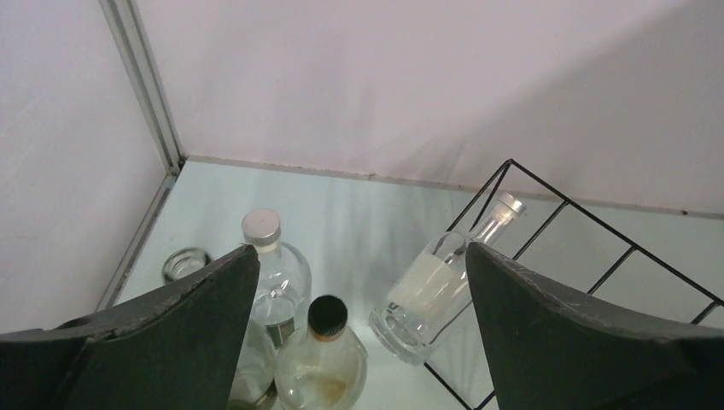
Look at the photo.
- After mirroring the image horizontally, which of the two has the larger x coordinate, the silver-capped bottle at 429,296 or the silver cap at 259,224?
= the silver cap
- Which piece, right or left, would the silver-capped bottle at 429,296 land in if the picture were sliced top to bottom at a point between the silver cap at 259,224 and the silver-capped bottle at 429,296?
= right
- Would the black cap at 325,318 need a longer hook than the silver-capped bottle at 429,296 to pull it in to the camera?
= no
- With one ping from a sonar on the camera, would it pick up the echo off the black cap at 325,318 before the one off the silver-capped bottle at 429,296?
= yes
